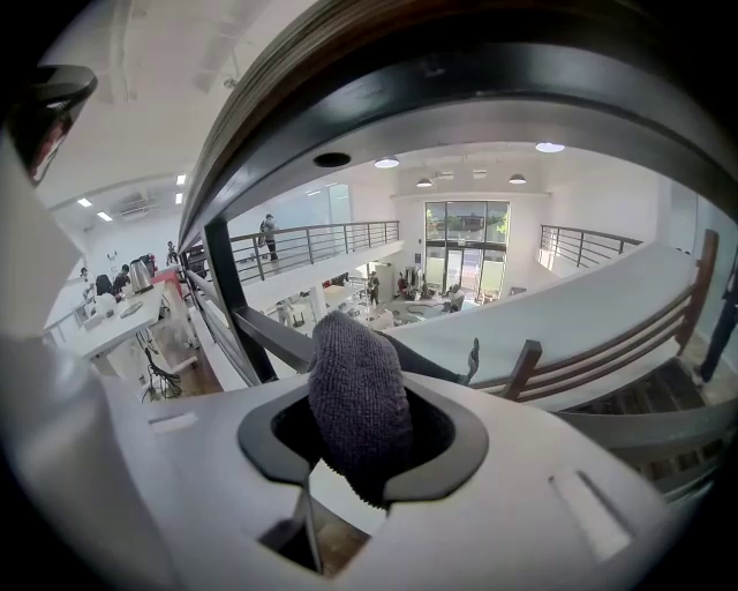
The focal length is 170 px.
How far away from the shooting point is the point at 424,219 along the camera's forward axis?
6.499 m

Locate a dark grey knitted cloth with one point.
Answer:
(358, 397)

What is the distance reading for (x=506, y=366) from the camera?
50.96 inches

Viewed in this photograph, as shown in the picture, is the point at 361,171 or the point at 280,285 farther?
the point at 361,171

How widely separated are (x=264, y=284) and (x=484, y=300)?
756.5 centimetres

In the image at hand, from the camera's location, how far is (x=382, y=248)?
585.0cm

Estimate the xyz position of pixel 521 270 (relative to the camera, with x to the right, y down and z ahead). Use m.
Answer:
(5.686, -0.689, 5.084)

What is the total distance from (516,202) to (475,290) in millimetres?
3663

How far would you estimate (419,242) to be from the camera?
6916 millimetres

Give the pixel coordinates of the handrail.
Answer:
(438, 69)

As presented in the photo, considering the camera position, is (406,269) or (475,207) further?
(406,269)

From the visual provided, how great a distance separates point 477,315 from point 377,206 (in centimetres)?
551.3

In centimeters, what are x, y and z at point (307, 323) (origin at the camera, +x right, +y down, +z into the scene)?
(-243.0, 142.0, 695.3)

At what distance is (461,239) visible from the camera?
6.144 meters

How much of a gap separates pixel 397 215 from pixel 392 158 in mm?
4385

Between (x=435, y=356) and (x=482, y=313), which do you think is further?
(x=435, y=356)

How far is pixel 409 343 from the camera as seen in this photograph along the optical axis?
1827 mm

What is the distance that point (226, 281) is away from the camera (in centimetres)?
24.0

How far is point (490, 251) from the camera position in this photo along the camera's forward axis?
5683 millimetres
